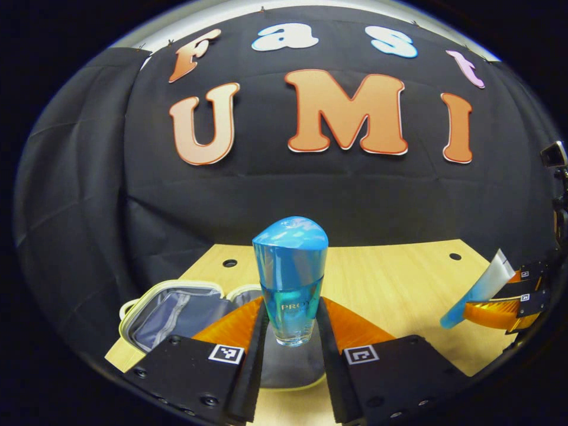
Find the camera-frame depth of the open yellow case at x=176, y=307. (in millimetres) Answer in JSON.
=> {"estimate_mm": 382}
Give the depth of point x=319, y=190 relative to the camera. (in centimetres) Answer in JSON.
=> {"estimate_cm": 61.6}
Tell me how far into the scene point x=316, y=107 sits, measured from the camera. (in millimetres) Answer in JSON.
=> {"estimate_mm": 477}
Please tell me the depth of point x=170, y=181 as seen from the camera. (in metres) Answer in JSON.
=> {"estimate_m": 0.680}
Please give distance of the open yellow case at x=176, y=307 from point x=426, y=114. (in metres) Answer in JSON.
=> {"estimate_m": 1.000}
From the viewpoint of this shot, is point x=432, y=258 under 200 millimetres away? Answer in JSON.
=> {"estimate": false}
